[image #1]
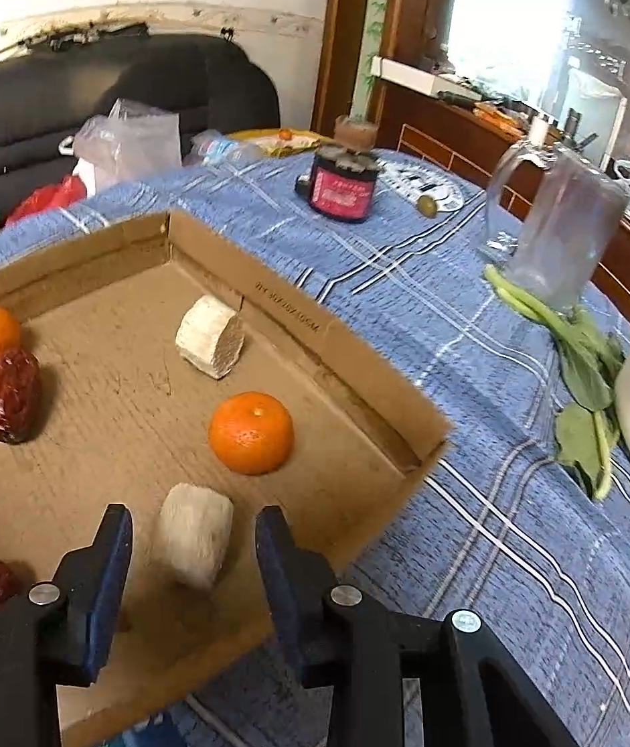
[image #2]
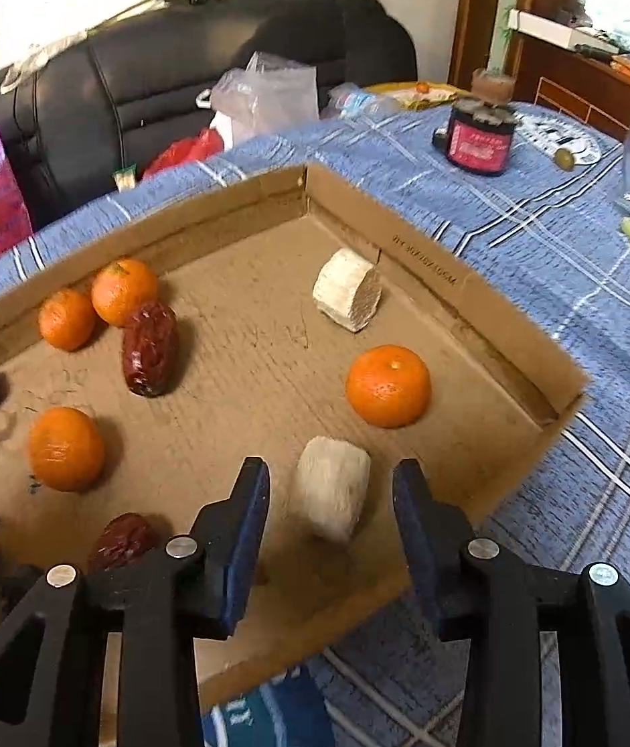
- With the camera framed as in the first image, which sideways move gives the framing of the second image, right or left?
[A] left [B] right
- [A]
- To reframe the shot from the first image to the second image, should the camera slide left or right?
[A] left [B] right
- [A]
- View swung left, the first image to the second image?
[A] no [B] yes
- [B]
